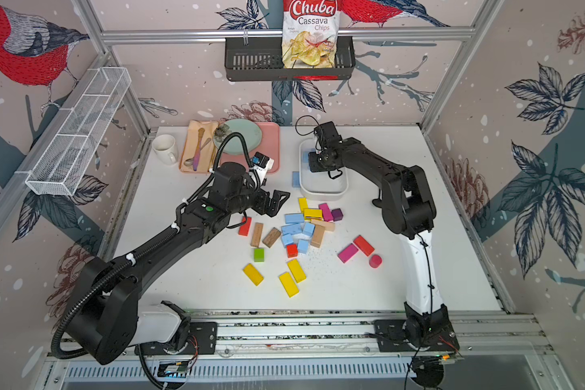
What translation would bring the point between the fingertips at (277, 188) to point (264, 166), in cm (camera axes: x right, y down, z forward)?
-3.5, -6.7, -9.4
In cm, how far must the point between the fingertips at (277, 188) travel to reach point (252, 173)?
14.3
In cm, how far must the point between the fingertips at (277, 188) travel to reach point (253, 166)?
15.1
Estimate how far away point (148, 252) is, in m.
0.471
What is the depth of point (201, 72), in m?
1.077
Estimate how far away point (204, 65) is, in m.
1.051
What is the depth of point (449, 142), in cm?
111.4
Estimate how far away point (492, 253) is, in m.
0.914
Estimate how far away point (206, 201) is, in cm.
65.5
